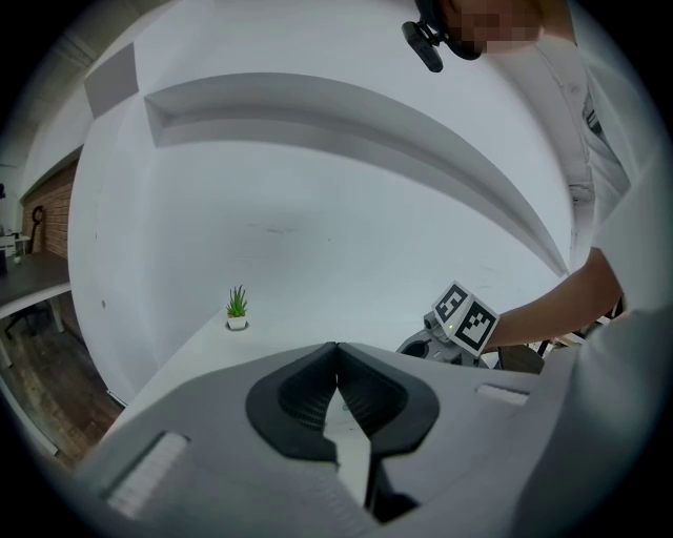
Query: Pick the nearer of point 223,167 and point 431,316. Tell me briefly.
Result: Point 431,316, by the look of it.
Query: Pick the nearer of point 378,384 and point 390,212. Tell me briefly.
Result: Point 378,384, by the look of it.
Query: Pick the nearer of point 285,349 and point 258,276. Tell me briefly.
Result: Point 285,349, by the look of it.
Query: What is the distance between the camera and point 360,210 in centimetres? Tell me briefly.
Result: Point 360,210 sits about 52.1 cm away.
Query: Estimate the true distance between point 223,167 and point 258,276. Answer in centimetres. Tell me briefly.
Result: Close to 39.5 cm.
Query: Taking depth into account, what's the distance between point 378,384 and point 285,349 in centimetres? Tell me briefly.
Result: The distance is about 37.2 cm.
